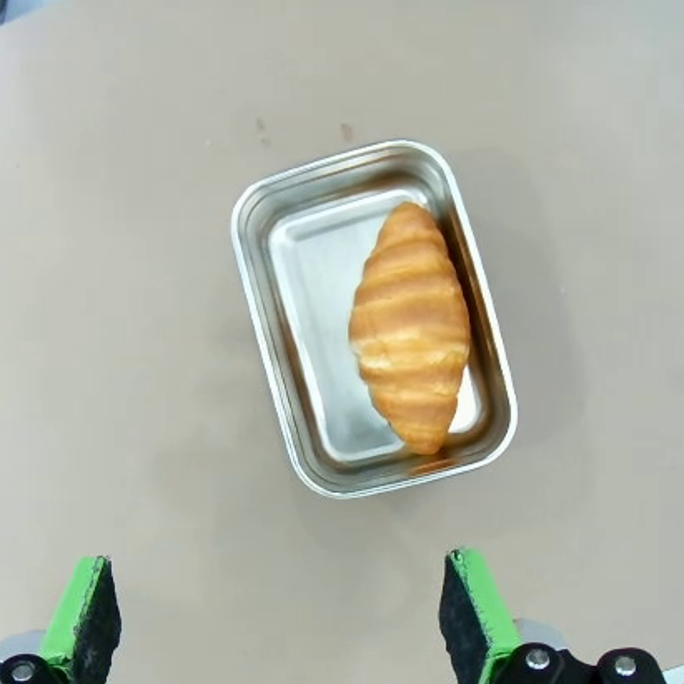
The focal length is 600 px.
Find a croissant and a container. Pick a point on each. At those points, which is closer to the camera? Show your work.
Croissant: pixel (410, 327), depth ≈ 32.2 cm
Container: pixel (305, 223), depth ≈ 37.1 cm
Depths: 32.2 < 37.1
Answer: croissant
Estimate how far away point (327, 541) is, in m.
0.390
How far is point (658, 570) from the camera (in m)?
0.339
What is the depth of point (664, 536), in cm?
33.7
